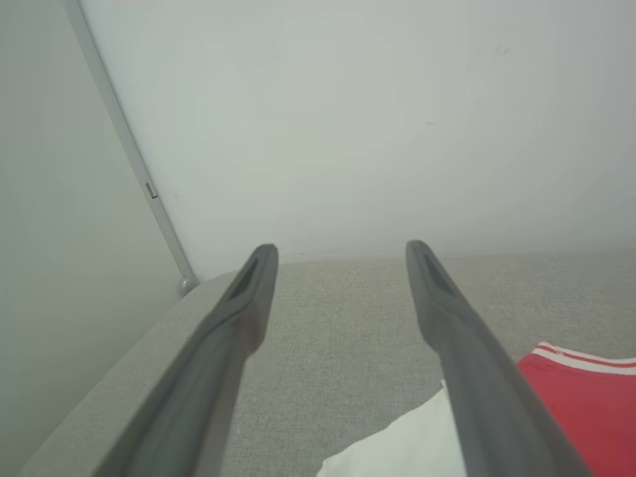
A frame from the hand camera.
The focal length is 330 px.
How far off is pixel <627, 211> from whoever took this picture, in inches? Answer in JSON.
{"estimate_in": 18.5}
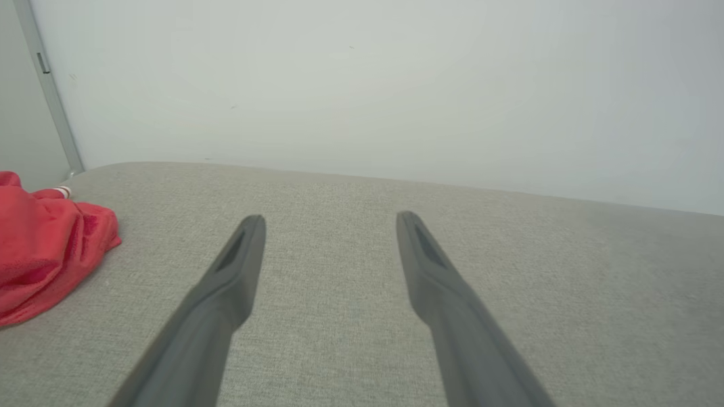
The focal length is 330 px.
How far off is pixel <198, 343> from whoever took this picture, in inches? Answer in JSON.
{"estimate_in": 2.5}
